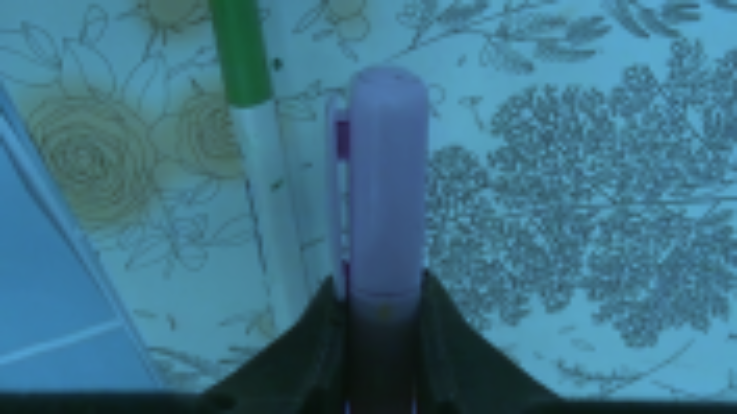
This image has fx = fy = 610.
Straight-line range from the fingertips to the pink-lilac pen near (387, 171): 1.9 inches.
